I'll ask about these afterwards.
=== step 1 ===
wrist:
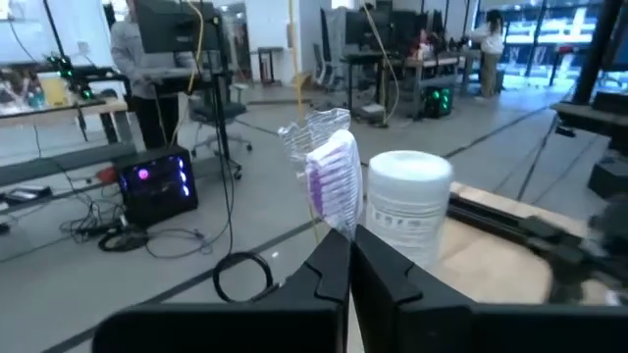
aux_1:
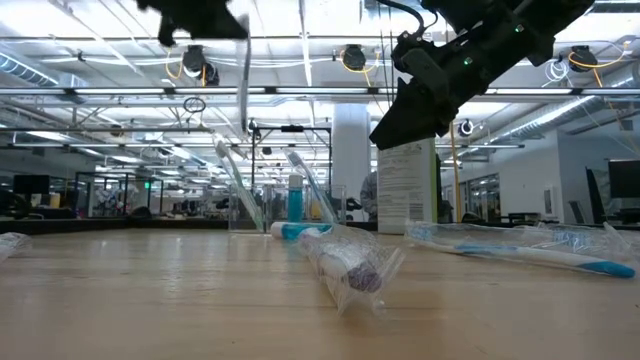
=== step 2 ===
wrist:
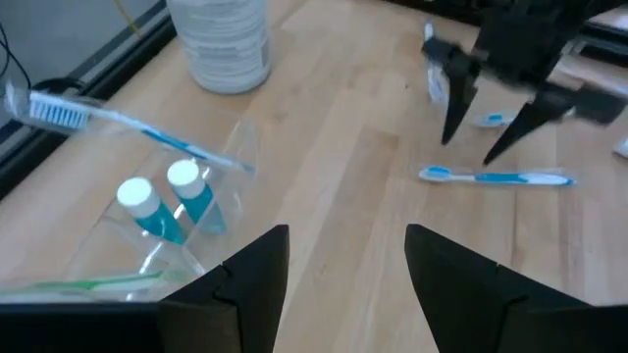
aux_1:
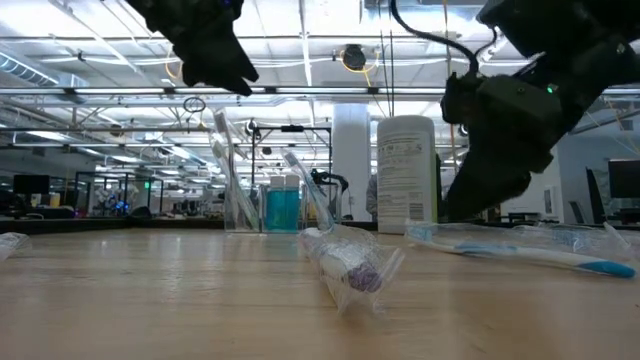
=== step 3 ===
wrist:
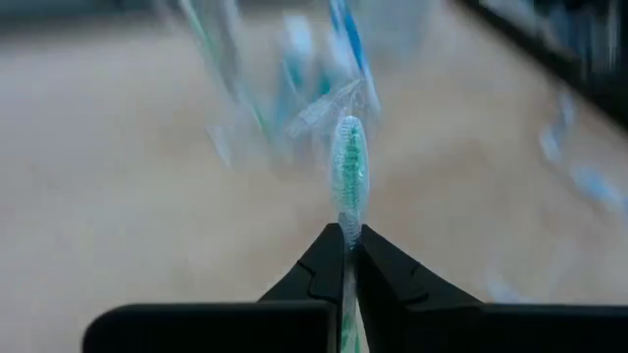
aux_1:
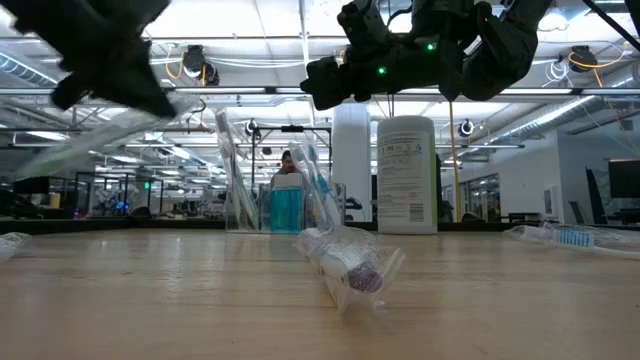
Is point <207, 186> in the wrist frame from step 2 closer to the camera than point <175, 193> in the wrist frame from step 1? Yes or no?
yes
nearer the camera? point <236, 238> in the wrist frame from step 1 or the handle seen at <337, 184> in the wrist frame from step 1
the handle seen at <337, 184> in the wrist frame from step 1
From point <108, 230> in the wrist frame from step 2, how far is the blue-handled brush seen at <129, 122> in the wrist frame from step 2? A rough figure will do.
13cm
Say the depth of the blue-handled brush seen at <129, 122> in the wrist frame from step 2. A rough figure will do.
23cm
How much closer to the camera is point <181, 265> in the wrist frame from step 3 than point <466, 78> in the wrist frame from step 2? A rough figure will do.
9cm
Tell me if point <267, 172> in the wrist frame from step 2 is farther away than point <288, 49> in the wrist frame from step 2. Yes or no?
no
